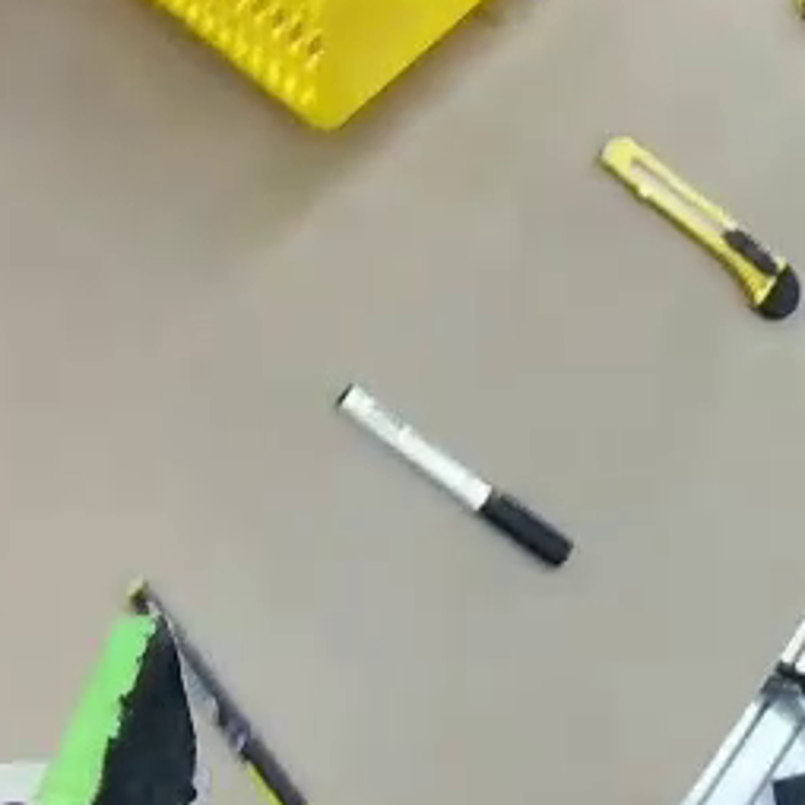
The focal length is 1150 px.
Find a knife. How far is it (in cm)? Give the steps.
Location: (698, 220)
Endpoints: (613, 139), (793, 309)
Span in pixels = √((793 − 613)² + (309 − 139)²) = 248 px
Actual span ≈ 14.5 cm
Depth = focal length × actual span / span in pixels = 1150 × 14.5 / 248 = 67.2 cm
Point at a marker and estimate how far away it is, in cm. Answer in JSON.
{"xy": [454, 476], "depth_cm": 55.7}
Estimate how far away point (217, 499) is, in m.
0.530
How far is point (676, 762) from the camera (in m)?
0.523
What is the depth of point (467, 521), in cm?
55.3
